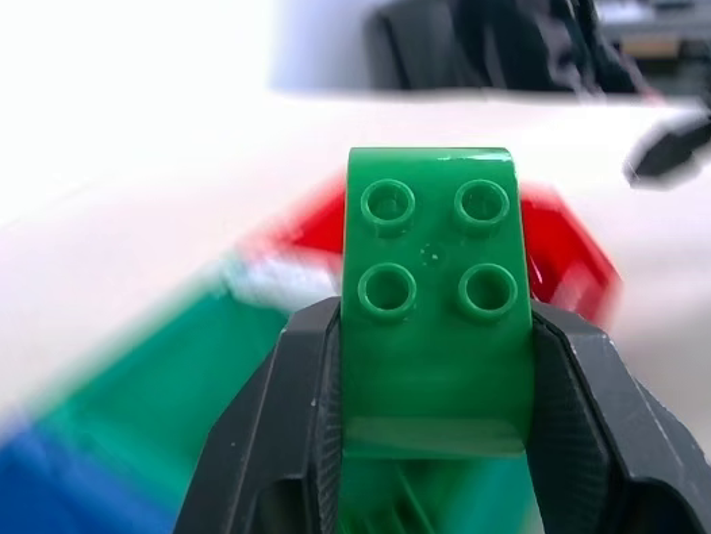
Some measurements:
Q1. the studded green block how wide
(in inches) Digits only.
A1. 1.2

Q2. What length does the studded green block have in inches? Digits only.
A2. 2.2

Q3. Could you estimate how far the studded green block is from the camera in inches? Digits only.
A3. 3.5

